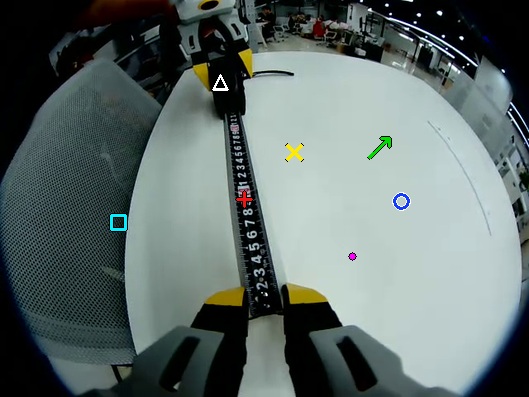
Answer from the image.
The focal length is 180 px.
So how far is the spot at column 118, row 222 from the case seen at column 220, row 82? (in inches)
8.9 inches
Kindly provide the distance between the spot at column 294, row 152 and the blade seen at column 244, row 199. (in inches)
3.4 inches
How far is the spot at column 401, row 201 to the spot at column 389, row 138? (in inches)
4.5 inches
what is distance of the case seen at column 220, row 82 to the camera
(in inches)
7.3 inches
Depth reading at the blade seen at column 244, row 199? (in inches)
6.2 inches
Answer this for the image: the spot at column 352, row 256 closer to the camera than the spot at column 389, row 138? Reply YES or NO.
YES
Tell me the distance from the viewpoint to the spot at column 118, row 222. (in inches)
6.5 inches
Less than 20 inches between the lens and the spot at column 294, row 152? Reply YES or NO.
YES
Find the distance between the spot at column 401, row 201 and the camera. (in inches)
6.3 inches
